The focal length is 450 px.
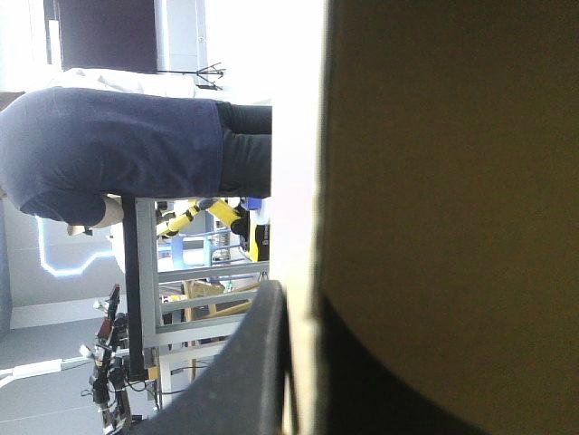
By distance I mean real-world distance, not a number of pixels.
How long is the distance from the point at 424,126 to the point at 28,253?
233.21 inches

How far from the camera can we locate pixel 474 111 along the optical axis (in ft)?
0.289

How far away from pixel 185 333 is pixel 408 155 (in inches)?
82.35

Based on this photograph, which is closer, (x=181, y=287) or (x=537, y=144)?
(x=537, y=144)

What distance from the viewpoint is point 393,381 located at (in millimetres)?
71

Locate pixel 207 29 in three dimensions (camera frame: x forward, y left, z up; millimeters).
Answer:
(4844, 845, 1785)

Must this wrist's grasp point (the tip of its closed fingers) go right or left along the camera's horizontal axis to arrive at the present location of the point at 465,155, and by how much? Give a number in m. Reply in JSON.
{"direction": "right", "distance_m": 0.034}

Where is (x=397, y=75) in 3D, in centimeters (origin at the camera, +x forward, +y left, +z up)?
(8.7, -2.2, 2.3)

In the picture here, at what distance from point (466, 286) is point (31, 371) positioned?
2.549m

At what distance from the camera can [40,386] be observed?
12.248 feet

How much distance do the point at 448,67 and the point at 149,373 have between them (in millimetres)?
2103

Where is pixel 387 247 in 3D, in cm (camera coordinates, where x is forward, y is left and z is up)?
(9.4, -2.1, -1.1)

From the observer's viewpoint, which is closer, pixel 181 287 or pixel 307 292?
pixel 307 292

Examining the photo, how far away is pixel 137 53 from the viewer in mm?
4071

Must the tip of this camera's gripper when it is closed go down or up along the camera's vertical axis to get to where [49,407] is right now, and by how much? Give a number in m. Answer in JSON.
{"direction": "down", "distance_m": 1.615}

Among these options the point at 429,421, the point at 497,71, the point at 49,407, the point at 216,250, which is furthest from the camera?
the point at 216,250

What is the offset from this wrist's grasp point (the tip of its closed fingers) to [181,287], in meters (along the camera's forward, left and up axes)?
(3.959, 0.954, -0.809)

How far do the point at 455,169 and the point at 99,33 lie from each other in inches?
172.38

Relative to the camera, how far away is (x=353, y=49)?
0.087m

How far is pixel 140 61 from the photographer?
4096 millimetres

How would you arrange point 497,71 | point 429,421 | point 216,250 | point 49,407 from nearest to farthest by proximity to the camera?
point 429,421
point 497,71
point 49,407
point 216,250

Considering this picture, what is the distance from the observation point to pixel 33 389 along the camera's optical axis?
12.177 feet

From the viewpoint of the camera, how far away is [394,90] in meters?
0.088

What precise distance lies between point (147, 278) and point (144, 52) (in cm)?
292.0

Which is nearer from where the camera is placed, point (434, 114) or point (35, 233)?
point (434, 114)

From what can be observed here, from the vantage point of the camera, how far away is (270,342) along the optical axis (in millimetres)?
86

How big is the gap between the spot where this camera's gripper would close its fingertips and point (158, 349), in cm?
203.2
